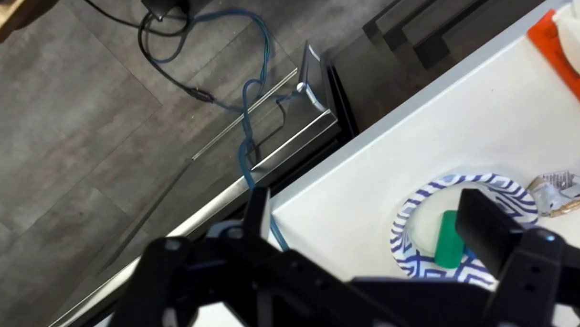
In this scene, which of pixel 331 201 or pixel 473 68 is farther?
pixel 331 201

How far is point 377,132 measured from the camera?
1.225 ft

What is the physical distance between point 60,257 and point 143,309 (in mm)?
1961

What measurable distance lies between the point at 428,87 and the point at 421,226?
0.513ft

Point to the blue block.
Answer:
(469, 253)

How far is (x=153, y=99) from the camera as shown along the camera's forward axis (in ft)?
4.435

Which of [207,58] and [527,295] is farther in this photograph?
[207,58]

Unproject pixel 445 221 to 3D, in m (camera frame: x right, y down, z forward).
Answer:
(0.172, 0.065, 0.386)

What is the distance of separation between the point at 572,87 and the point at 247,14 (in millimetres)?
1058

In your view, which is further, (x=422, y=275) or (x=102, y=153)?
(x=102, y=153)

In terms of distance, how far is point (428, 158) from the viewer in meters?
0.371

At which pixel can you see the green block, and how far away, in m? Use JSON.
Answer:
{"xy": [448, 243], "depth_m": 0.392}

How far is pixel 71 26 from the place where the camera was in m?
1.265

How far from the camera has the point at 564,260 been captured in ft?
0.340

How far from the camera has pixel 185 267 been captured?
0.099 meters

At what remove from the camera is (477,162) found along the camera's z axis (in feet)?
1.214

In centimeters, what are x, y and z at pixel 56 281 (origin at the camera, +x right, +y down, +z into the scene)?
(-115.2, 58.3, 174.8)

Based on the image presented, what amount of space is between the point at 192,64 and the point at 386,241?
108.3 centimetres

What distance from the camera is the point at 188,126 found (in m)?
1.389

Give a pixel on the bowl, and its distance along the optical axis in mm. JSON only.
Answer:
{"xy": [410, 210], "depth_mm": 357}
